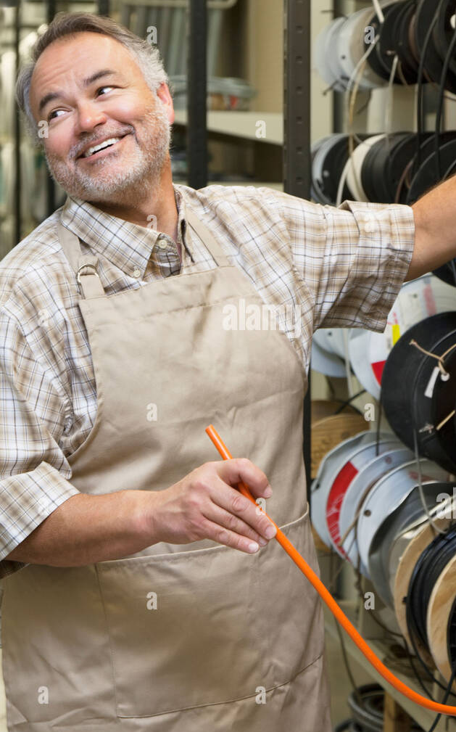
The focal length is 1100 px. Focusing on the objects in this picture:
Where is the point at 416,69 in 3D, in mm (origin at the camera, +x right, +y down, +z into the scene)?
(447, -703, 2596)

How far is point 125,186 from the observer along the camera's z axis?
1.66 m

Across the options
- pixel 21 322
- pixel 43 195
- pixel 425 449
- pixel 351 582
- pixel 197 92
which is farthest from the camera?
pixel 43 195

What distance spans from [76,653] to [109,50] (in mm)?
916

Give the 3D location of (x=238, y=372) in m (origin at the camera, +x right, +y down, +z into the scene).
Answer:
(0.02, 0.01, 1.65)

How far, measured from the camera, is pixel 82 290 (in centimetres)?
161

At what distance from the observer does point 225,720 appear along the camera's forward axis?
1.65 metres

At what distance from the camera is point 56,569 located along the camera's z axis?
1621 mm

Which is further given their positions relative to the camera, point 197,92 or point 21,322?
point 197,92

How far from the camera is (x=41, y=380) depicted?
155 centimetres

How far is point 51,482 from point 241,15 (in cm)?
365

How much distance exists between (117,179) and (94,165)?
41 mm

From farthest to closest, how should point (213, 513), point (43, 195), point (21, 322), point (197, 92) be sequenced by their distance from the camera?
point (43, 195), point (197, 92), point (21, 322), point (213, 513)

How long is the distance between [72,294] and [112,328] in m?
0.08

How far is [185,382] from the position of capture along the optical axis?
5.28 feet

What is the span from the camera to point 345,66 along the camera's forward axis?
3052 mm

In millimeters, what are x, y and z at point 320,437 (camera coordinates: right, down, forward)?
(263, 204, 3129)

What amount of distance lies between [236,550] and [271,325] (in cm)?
35

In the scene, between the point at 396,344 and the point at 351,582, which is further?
the point at 351,582

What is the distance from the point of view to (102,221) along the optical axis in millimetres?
1666

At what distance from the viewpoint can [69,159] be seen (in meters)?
1.68

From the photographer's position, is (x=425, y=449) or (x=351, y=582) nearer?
(x=425, y=449)

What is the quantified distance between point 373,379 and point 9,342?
1.36 meters
